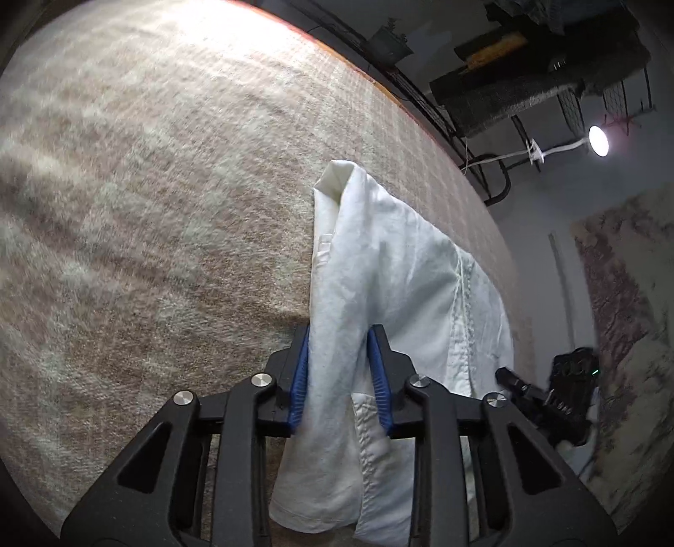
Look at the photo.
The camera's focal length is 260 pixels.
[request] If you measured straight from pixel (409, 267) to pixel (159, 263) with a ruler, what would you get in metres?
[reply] 0.147 m
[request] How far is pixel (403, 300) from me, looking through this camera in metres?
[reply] 0.164 m
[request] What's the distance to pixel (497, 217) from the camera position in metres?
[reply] 1.412 m
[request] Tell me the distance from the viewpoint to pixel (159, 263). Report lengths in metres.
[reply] 0.095 m
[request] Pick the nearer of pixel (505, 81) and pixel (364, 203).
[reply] pixel (364, 203)
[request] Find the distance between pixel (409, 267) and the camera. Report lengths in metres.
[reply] 0.170 m
